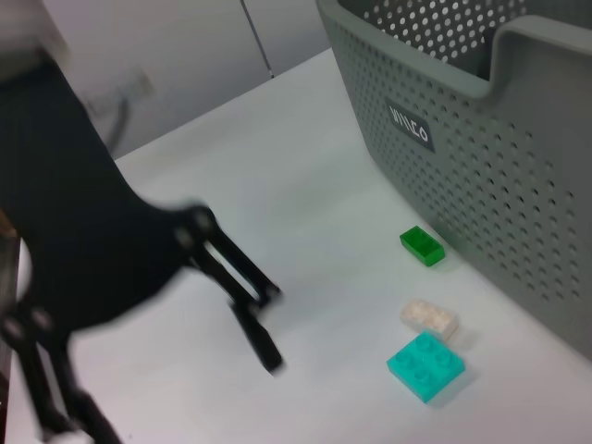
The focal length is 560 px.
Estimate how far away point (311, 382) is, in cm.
35.0
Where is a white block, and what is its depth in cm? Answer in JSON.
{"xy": [427, 319], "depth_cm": 34.5}
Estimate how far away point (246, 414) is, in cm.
34.9
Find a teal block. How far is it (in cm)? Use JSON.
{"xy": [425, 367], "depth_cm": 31.8}
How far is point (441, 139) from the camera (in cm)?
29.9
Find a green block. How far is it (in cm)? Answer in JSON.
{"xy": [423, 246], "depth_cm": 38.7}
